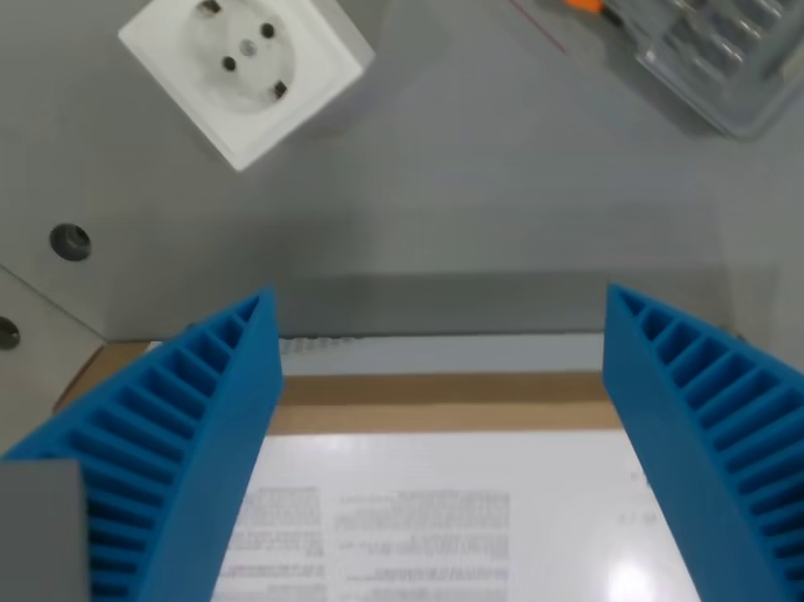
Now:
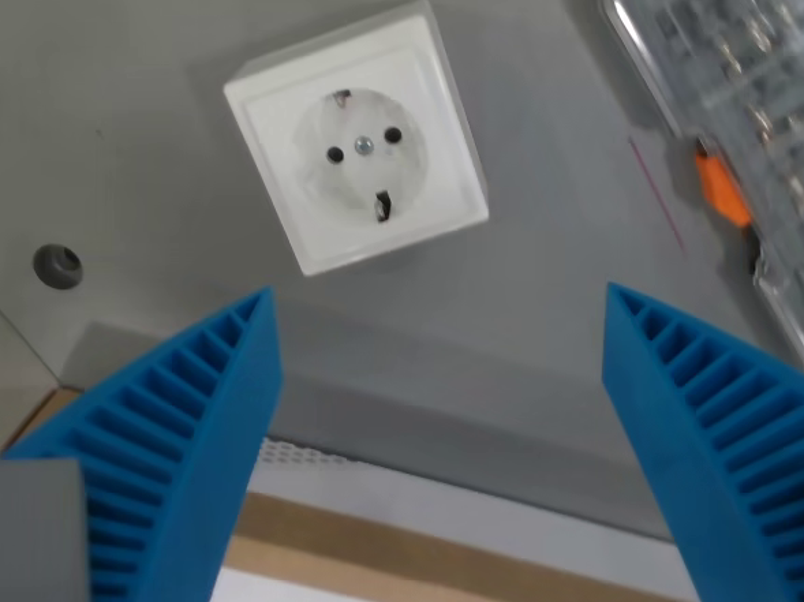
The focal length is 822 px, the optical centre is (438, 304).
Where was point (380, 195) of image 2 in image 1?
[277, 86]
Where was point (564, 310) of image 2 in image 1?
[486, 146]
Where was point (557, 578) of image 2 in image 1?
[549, 375]
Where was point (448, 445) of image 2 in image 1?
[435, 299]
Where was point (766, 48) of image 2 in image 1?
out of view
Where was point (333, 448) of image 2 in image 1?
[341, 331]
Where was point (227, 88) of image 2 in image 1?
[120, 32]
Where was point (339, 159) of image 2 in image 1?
[233, 66]
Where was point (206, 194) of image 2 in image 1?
[159, 142]
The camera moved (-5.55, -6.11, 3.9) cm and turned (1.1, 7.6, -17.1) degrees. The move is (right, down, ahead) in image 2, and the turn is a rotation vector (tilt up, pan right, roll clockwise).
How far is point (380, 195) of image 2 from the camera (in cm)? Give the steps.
In image 1: (277, 86)
Lens distortion: small
Without the rotation = (277, 86) rotated by (-1.1, -7.6, 17.1) degrees = (235, 41)
Disparity in y = 41 − 195 = -154 px
Pixels from centre = 41 − 304 = -263 px
Depth = (focal length × move down − pixels from centre × move ahead) ÷ disparity = (822 × (-6.11) − (-263) × 3.9) ÷ (-154) = (-5022.42 − (-1025.7)) ÷ (-154) = -3996.72 ÷ (-154) = 26.0 cm
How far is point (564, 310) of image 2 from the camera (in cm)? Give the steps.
In image 1: (486, 146)
Lens distortion: small
Without the rotation = (486, 146) rotated by (-1.1, -7.6, 17.1) degrees = (420, 167)
Disparity in x = 420 − 564 = -144 px
Pixels from centre = 420 − 438 = -18 px
Depth = (focal length × move right − pixels from centre × move ahead) ÷ disparity = (822 × (-5.55) − (-18) × 3.9) ÷ (-144) = (-4562.1 − (-70.2)) ÷ (-144) = -4491.9 ÷ (-144) = 31.2 cm
